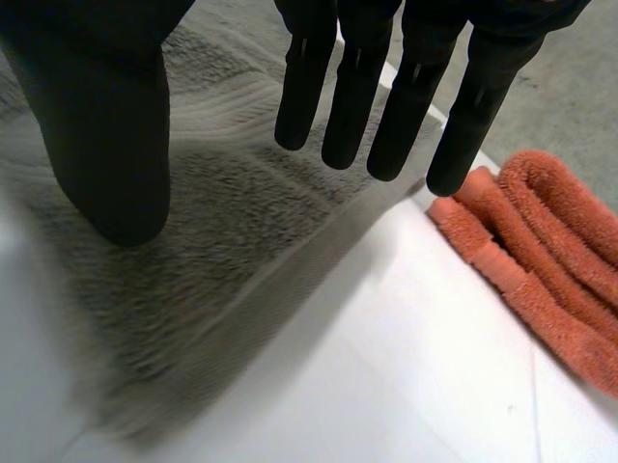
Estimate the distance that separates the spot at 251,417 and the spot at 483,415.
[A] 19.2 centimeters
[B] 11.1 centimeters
[B]
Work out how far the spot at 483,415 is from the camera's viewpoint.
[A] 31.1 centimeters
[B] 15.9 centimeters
[B]
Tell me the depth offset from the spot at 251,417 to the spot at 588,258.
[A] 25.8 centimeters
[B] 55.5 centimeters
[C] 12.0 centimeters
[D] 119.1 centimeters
[C]
